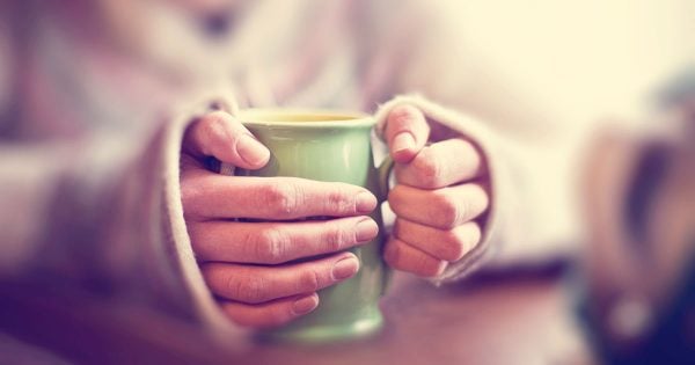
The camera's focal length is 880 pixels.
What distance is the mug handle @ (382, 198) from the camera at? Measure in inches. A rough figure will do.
Somewhere near 18 inches.
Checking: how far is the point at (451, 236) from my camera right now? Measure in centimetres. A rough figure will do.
Roughly 47 centimetres.
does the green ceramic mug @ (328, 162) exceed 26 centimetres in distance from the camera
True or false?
true
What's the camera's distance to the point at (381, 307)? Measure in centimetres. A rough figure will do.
I'd estimate 51 centimetres.
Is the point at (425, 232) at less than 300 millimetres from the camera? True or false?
false
